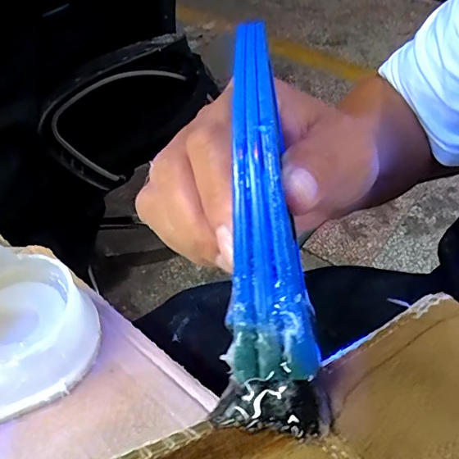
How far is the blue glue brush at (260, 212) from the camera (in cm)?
14.3
